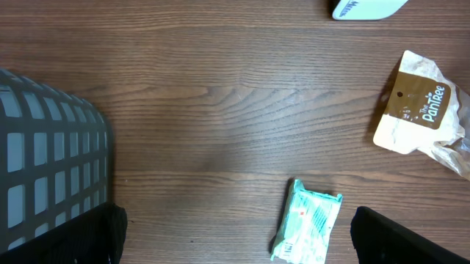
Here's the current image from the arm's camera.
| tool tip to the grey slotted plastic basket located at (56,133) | 18 cm. |
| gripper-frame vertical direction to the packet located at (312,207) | Down. |
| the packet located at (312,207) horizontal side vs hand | Right. |
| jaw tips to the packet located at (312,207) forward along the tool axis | 18 cm. |
